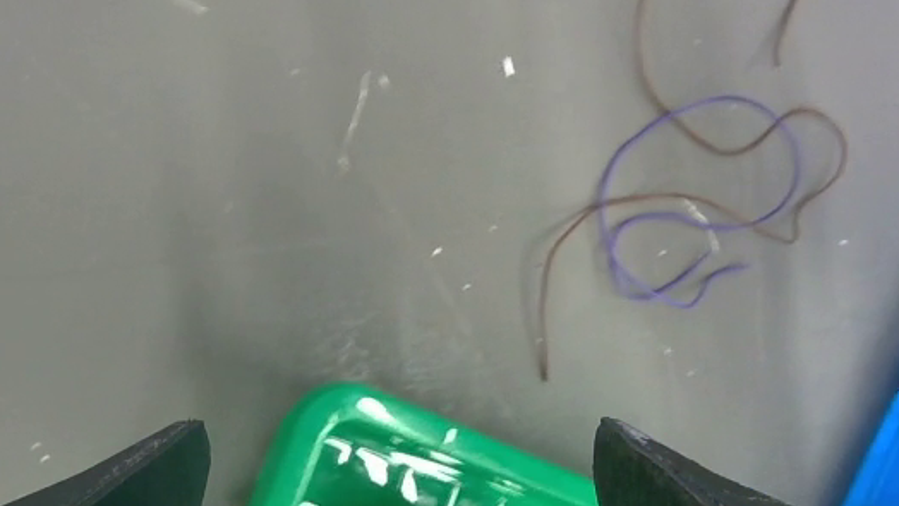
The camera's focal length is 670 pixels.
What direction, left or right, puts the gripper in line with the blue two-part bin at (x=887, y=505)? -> right
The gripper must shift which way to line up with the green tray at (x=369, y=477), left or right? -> left
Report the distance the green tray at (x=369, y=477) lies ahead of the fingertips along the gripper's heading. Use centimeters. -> around 5.7 cm
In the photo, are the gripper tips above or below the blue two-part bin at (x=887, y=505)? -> above
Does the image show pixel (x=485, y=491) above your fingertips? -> no
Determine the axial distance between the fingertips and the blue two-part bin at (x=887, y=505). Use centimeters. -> around 9.7 cm
